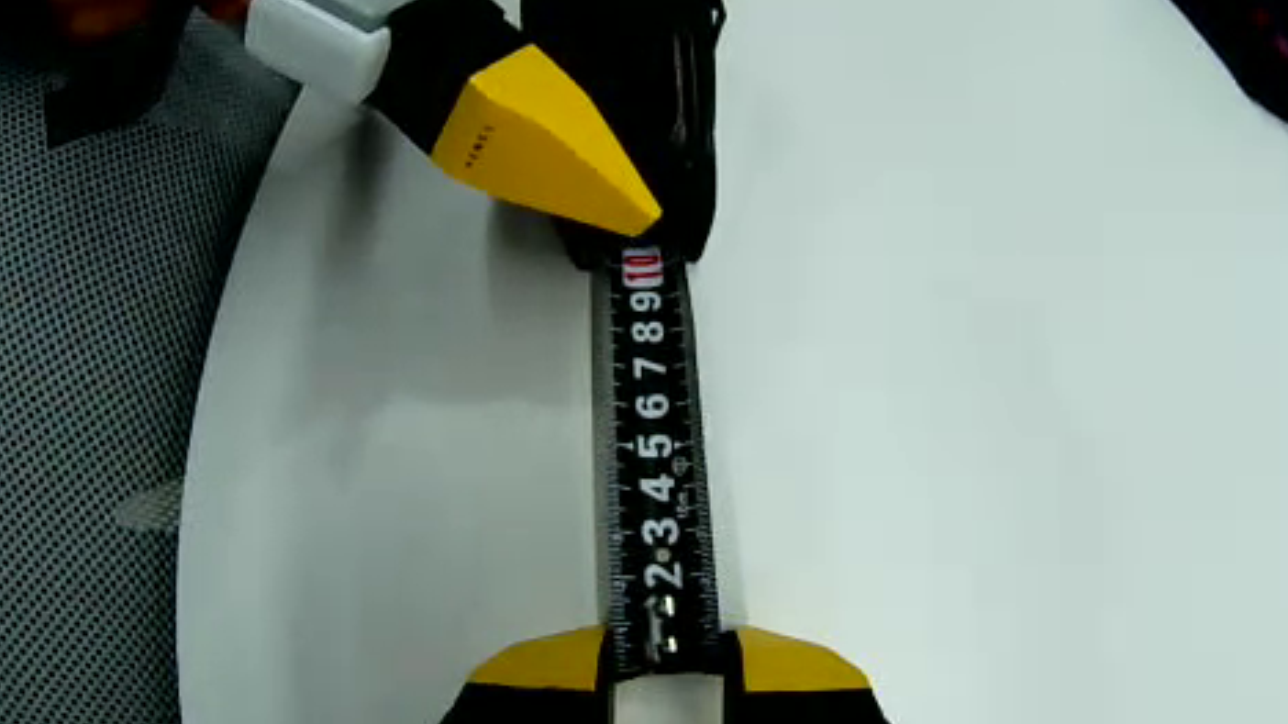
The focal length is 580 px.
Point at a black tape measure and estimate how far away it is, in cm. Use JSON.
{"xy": [659, 568], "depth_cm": 11.1}
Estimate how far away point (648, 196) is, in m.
0.131
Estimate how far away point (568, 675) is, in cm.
8.3
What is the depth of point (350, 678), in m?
0.120
